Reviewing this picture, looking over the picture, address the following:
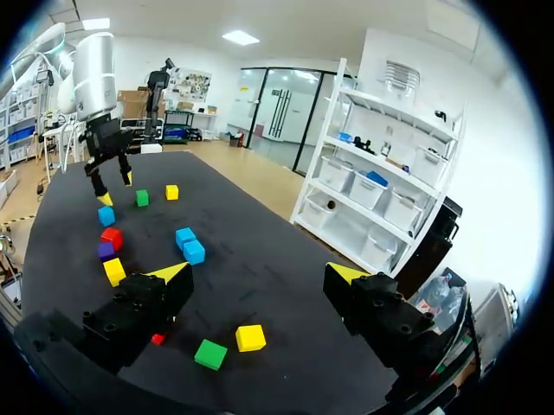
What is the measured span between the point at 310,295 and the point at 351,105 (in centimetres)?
190.9

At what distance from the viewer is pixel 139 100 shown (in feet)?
8.546

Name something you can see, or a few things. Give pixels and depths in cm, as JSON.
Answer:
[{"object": "yellow cube", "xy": [252, 337], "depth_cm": 18.0}]

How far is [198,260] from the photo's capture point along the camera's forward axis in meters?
0.294

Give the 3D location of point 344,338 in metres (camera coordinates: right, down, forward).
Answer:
(0.133, 0.229, 0.219)

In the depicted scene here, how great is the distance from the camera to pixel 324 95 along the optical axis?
9.441 feet

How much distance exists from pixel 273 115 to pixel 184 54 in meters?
2.505

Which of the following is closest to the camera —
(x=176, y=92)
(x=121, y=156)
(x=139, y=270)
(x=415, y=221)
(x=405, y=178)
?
(x=139, y=270)

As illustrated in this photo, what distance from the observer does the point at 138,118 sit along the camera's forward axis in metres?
2.765

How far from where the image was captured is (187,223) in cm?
38.7

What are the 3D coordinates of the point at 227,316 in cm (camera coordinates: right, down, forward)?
(-5.5, 16.8, 22.4)

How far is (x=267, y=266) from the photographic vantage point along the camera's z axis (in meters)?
0.341

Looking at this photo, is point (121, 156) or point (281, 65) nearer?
point (121, 156)

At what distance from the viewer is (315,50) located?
236.9 centimetres

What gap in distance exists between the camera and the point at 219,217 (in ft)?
1.453

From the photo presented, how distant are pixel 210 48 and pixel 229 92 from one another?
51.81 inches

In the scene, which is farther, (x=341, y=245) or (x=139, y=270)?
(x=341, y=245)

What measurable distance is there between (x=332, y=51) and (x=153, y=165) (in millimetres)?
3284
